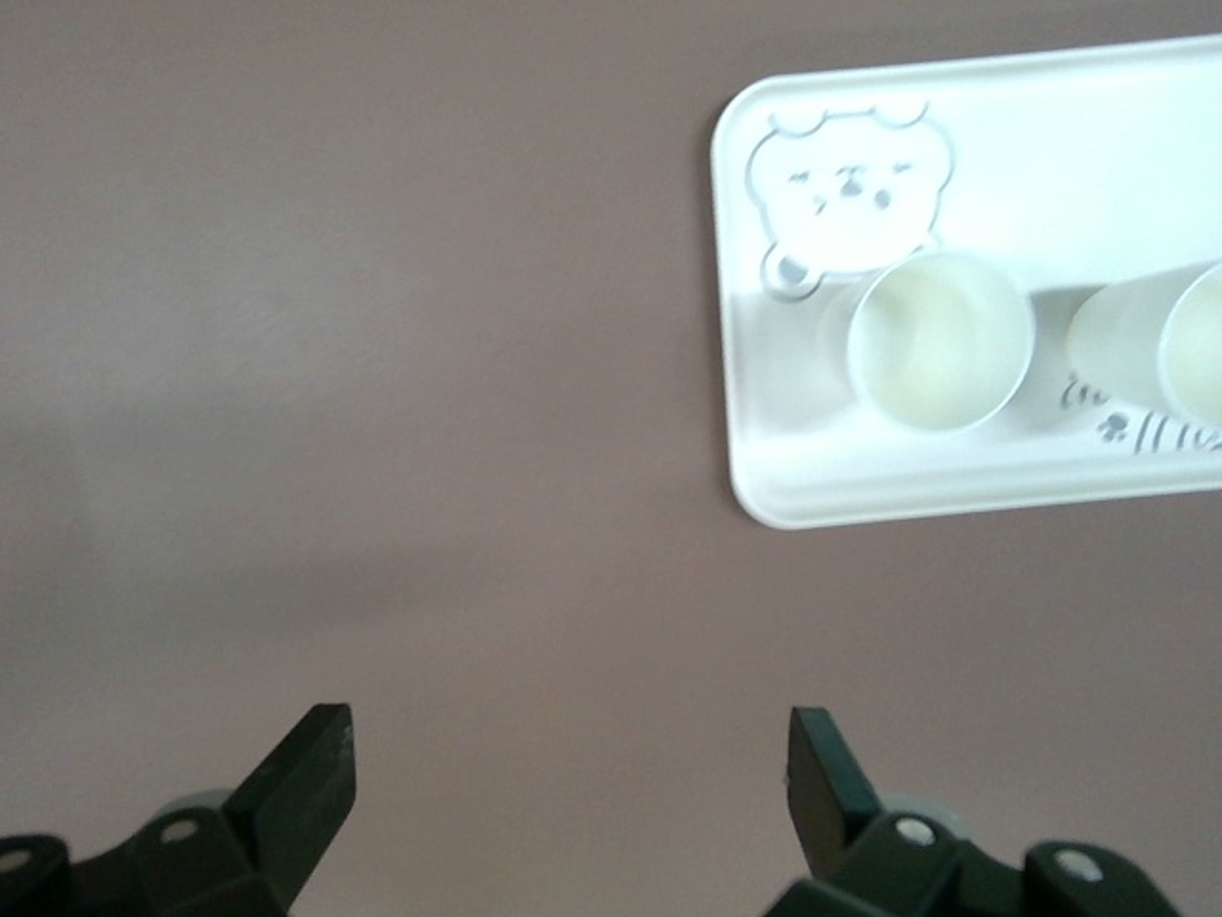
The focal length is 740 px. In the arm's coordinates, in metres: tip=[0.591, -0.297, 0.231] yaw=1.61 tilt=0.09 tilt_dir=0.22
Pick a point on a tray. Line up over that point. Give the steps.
Tray: pixel (1068, 172)
Going straight down, the gripper lands at: (591, 507)
Offset right in the image ≈ 0.243 m
Offset up in the image ≈ 0.166 m
Image right, in the arm's axes = (cos(yaw), sin(yaw)) = (cos(1.61), sin(1.61)) = (-0.039, 0.999)
Image up, in the arm's axes = (-sin(yaw), cos(yaw)) = (-0.999, -0.039)
Move = offset right · image right + offset up · image up = 0.243 · (-0.039, 0.999) + 0.166 · (-0.999, -0.039) = (-0.175, 0.236) m
Goal = tip + move = (0.591, -0.297) + (-0.175, 0.236) = (0.416, -0.061) m
Length of the move = √((-0.175)² + 0.236²) = 0.294 m
Lined up before moving (within 0.02 m)? 0.294 ≥ 0.02, so no
